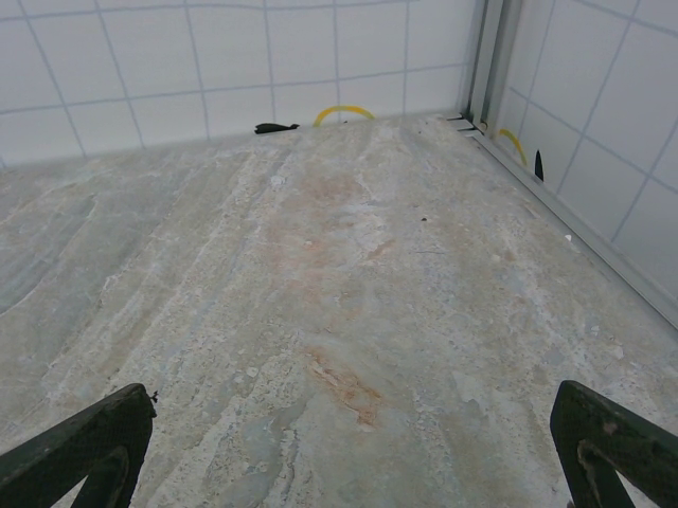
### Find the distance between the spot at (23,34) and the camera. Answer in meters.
Approximately 0.364 m.

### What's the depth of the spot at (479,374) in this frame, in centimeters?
Roughly 21.4 cm.

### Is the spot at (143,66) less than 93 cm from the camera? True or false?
True.

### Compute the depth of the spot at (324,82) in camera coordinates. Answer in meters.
Maybe 0.451 m.

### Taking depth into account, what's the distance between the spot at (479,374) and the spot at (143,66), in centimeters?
About 40.8 cm apart.

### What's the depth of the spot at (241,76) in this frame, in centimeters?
Looks like 42.8 cm.

